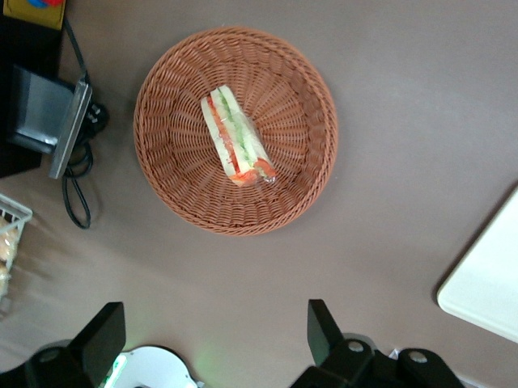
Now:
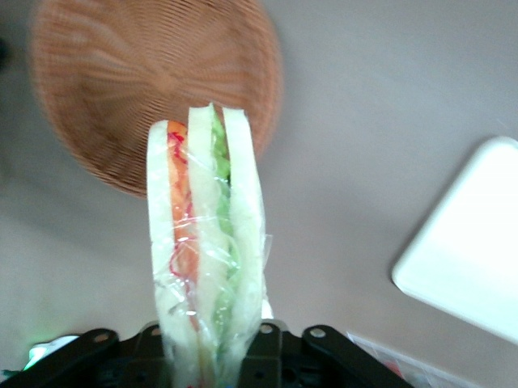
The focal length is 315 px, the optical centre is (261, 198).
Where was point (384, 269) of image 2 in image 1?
[428, 292]
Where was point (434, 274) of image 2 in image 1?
[477, 297]
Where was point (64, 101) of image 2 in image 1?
[153, 154]
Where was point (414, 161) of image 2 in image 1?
[457, 196]
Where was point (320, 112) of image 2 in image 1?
[370, 156]
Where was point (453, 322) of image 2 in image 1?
[498, 342]
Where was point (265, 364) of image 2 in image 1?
on the gripper
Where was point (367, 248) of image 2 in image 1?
[412, 273]
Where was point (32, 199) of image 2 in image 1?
[119, 230]
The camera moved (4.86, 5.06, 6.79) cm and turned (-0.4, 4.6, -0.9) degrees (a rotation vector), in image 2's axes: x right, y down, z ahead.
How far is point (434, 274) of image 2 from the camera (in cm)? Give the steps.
Same point in image 1: (477, 297)
Lens distortion: small
Without the rotation = (477, 297) rotated by (0.4, -4.6, 0.9) degrees = (440, 293)
Shift in y = 293 - 274 = 19 px
Pixels from centre = 293 - 198 = 95 px
Depth = (focal length × move down - pixels from centre × move ahead) / shift = (315 × 5.06 - 95 × 6.79) / 19 = (1593.9 - 645.05) / 19 = 948.85 / 19 = 49.9 cm
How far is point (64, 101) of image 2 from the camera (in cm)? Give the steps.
Same point in image 1: (153, 154)
Lens distortion: small
Without the rotation = (153, 154) rotated by (0.4, -4.6, 0.9) degrees = (125, 148)
Shift in x = 125 - 64 = 61 px
Pixels from centre = 125 - 261 = -136 px
Depth = (focal length × move right - pixels from centre × move ahead) / shift = (315 × 4.86 - (-136) × 6.79) / 61 = (1530.9 - (-923.44)) / 61 = 2454.34 / 61 = 40.2 cm
